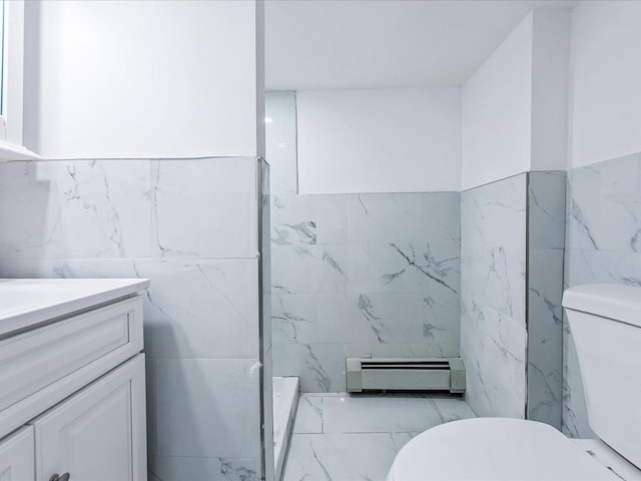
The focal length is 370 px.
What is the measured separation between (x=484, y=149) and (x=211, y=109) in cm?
167

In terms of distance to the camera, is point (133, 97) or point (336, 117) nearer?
point (133, 97)

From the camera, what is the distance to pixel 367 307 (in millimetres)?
2545

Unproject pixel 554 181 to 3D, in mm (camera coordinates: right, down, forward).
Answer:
(1071, -268, 1696)

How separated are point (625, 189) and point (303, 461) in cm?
184

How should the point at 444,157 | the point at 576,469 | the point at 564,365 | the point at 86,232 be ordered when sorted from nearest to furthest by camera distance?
the point at 576,469 < the point at 86,232 < the point at 564,365 < the point at 444,157

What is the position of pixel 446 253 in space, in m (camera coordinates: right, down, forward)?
(0.86, 0.09, 2.53)

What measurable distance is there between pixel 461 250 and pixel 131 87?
2.13 metres

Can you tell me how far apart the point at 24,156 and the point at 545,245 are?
206 cm

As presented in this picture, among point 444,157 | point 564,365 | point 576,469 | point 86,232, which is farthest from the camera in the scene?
point 444,157

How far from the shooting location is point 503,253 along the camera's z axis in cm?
194

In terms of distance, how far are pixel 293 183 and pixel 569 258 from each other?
1.66 m

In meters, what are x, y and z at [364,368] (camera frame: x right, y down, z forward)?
(0.30, 0.87, 2.51)

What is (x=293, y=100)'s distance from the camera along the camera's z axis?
2576mm

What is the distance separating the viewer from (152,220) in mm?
1199

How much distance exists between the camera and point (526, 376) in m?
1.73

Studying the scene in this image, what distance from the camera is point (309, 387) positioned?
2.57m

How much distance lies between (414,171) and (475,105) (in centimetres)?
55

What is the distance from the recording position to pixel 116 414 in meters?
0.95

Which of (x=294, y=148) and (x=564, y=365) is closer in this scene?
(x=564, y=365)

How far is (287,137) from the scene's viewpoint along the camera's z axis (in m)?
2.58

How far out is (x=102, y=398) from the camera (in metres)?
0.89
